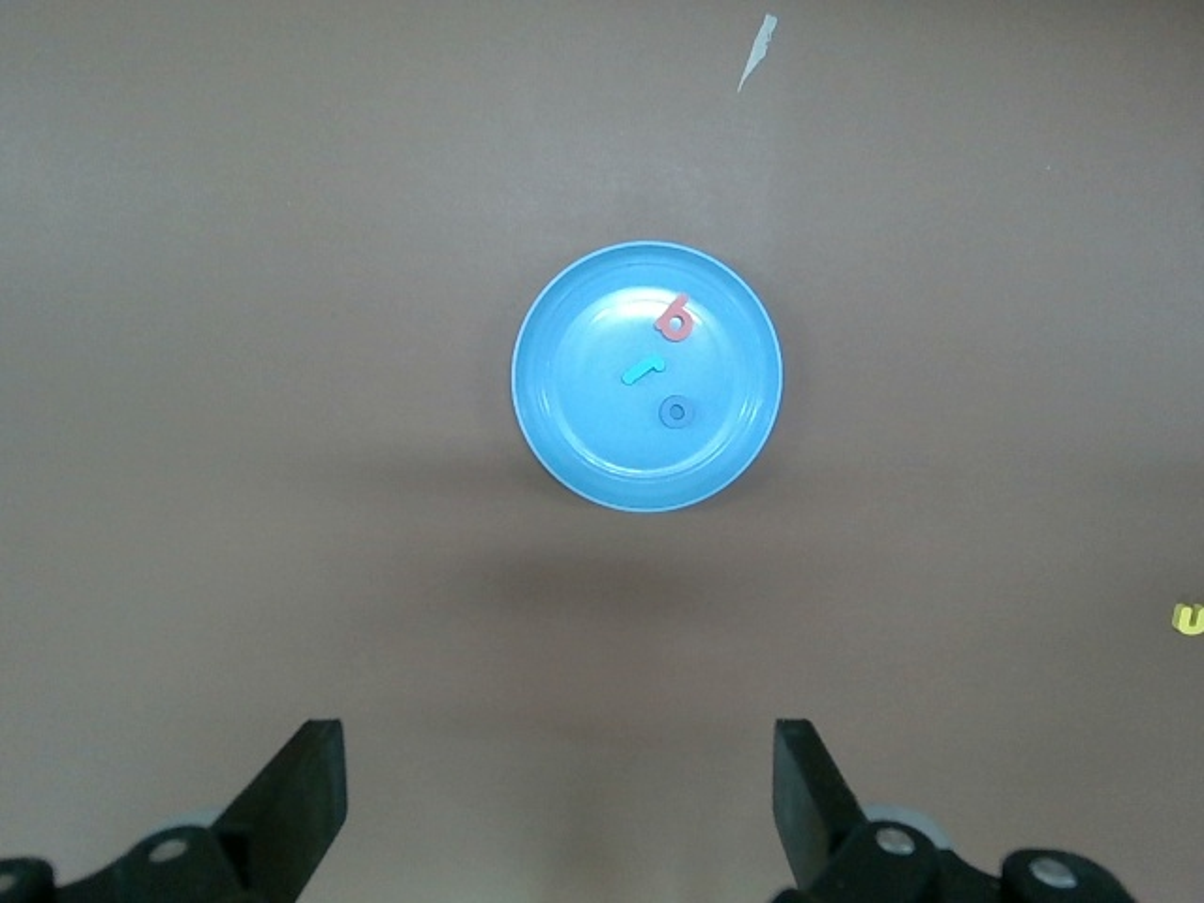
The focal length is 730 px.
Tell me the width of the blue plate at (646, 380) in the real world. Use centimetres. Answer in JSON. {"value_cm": 19.7}
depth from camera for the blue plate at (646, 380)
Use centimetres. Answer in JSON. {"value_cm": 55.1}
